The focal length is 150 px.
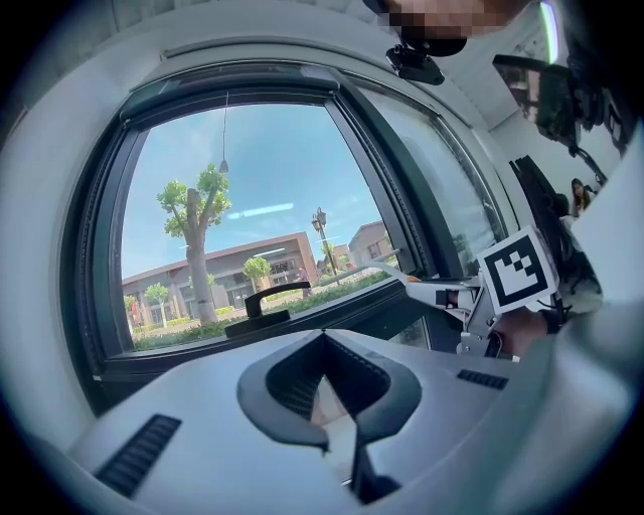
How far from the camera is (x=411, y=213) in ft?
1.138

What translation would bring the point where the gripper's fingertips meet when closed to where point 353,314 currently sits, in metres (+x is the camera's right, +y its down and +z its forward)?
(0.053, 0.053, 0.161)

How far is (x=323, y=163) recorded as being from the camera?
0.432 meters

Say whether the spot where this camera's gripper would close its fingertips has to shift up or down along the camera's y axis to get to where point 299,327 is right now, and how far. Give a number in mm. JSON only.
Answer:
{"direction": "down", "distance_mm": 67}

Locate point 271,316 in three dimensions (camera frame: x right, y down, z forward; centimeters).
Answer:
(-9.0, 10.6, 25.7)

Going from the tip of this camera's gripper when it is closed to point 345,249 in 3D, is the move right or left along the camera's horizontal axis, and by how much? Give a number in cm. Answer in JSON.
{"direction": "right", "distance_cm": 5.6}

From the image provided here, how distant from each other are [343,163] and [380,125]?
182 millimetres

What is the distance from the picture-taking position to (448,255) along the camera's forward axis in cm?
32.2

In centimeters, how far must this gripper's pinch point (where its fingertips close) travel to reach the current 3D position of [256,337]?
18.2

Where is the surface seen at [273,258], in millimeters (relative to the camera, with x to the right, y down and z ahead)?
(-110, 1, 340)

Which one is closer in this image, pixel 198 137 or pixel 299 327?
pixel 299 327

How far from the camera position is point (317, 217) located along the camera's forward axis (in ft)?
1.284

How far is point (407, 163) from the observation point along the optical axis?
0.360m

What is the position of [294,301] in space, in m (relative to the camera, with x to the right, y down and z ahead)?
(-0.054, 0.088, 0.297)

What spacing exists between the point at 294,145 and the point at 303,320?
50.3 cm

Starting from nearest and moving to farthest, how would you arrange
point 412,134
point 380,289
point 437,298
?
1. point 437,298
2. point 380,289
3. point 412,134

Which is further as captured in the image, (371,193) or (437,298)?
(371,193)

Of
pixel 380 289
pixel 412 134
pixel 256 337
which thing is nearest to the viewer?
pixel 256 337

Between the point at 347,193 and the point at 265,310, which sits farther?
the point at 347,193

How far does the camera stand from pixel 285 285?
10.86 inches

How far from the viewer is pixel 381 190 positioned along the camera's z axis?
39.7 cm

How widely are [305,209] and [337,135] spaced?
367mm

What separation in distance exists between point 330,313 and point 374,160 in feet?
1.408

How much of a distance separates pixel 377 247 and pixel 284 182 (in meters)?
0.319

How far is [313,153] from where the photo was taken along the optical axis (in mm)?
431

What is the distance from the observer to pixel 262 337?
0.746 feet

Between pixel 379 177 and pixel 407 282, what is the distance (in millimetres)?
313
